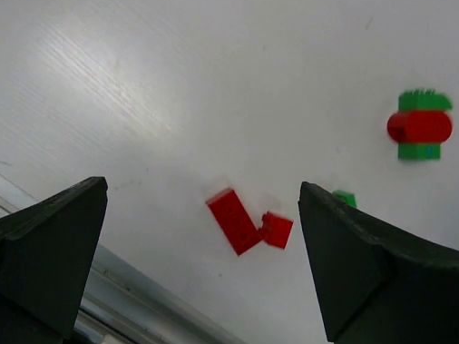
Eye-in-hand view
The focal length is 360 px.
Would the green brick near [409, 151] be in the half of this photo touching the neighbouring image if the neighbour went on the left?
No
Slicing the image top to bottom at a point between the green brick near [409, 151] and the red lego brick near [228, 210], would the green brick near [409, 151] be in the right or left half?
Right
